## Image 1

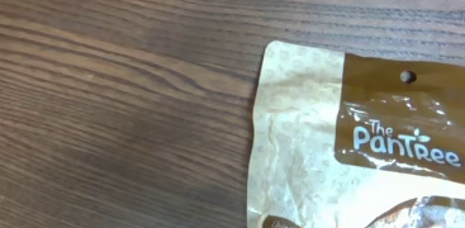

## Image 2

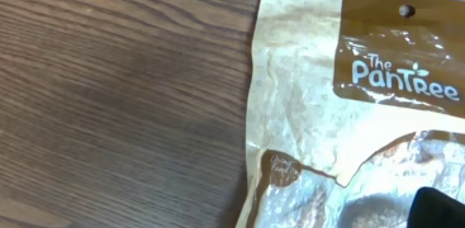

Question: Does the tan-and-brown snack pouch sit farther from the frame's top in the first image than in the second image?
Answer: yes

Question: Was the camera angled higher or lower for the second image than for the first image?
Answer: lower

